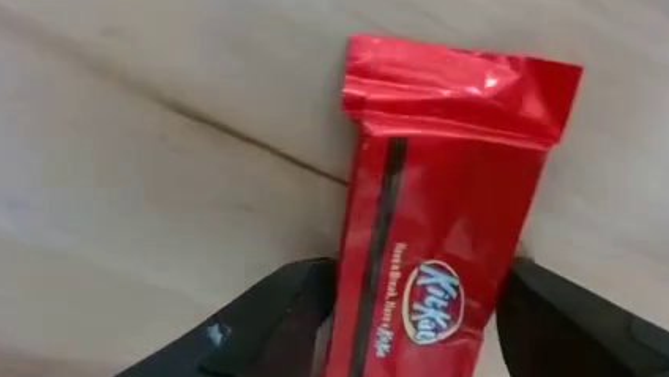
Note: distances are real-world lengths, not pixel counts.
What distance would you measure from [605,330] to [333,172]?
0.050m

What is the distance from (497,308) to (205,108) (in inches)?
2.58

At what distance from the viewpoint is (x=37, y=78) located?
8.6 centimetres

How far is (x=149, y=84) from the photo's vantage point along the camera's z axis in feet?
0.283

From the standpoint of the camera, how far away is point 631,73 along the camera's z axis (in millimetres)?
82

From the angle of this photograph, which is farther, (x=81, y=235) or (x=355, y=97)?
(x=81, y=235)

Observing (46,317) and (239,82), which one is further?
(46,317)

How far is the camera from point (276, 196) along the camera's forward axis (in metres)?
0.096

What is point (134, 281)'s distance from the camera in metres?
0.106

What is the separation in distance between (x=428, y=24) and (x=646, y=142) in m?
0.045

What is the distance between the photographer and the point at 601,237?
98 mm

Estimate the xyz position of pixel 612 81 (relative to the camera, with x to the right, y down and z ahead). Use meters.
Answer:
(0.047, -0.018, 0.083)

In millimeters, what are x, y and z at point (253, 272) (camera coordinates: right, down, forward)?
(-16, 17, 104)

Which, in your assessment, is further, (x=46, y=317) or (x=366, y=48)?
(x=46, y=317)

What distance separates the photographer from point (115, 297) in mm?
108

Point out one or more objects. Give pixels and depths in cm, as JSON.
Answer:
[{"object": "red-wrapped candy bar", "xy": [442, 281], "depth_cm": 9.2}]

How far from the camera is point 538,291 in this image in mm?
83

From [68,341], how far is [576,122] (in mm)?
113
